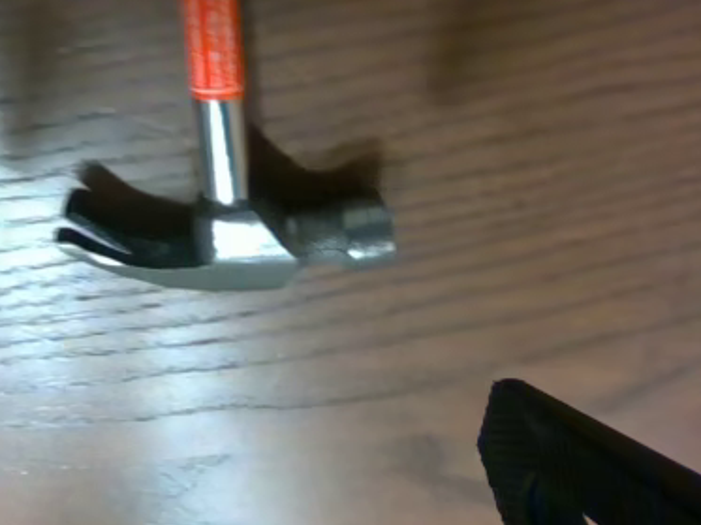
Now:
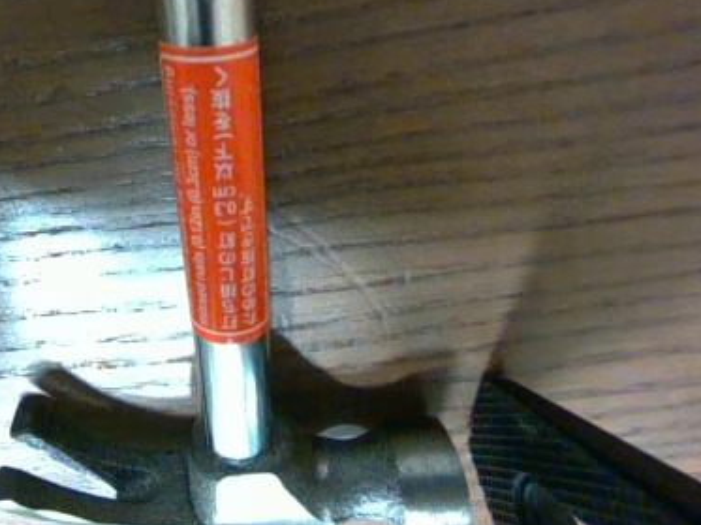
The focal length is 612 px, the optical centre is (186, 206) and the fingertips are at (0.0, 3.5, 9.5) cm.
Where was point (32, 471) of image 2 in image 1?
[82, 232]
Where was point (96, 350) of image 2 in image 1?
[124, 148]
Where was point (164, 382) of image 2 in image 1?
[174, 174]
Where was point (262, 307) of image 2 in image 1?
[239, 75]
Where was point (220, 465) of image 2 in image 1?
[216, 208]
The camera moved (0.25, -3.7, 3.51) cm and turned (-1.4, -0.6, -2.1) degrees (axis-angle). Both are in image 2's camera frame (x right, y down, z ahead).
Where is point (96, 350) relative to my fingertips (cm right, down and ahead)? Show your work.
Match in image 1: (124, 148)
Lens distortion: small
Corrected for the turn = (124, 148) rotated by (1.4, 0.6, 2.1) degrees = (133, 131)
Parallax in y = 131 - 350 = -219 px
Pixels from centre = 131 - 206 = -75 px
Depth = (focal length * move down - pixels from centre * move ahead) / parallax = (612 * (-3.7) - (-75) * 3.51) / (-219) = (-2264.4 - (-263.25)) / (-219) = -2001.15 / (-219) = 9.1 cm
Right of the camera = (x - centre x) * depth / focal length = (96 - 186) * 9.1 / 612 = -1.3 cm
Down from the camera = (y - centre y) * depth / focal length = (350 - 206) * 9.1 / 612 = 2.1 cm
Offset = (right, down, depth) - fingertips = (-1.3, 2.1, 9.1) - (0.0, 3.5, 9.5) = (-1.3, -1.4, -0.4) cm
Is that point where the fingertips would close? maybe
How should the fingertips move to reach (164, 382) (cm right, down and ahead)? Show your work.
Match in image 1: (174, 174)
Lens distortion: small
Corrected for the turn = (174, 174) rotated by (1.4, 0.6, 2.1) degrees = (182, 159)
Parallax in y = 159 - 382 = -223 px
Pixels from centre = 159 - 206 = -47 px
Depth = (focal length * move down - pixels from centre * move ahead) / parallax = (612 * (-3.7) - (-47) * 3.51) / (-223) = (-2264.4 - (-164.97)) / (-223) = -2099.43 / (-223) = 9.4 cm
Right of the camera = (x - centre x) * depth / focal length = (164 - 186) * 9.4 / 612 = -0.3 cm
Down from the camera = (y - centre y) * depth / focal length = (382 - 206) * 9.4 / 612 = 2.7 cm
Offset = (right, down, depth) - fingertips = (-0.3, 2.7, 9.4) - (0.0, 3.5, 9.5) = (-0.3, -0.8, -0.1) cm
Is that point where the fingertips would close? yes
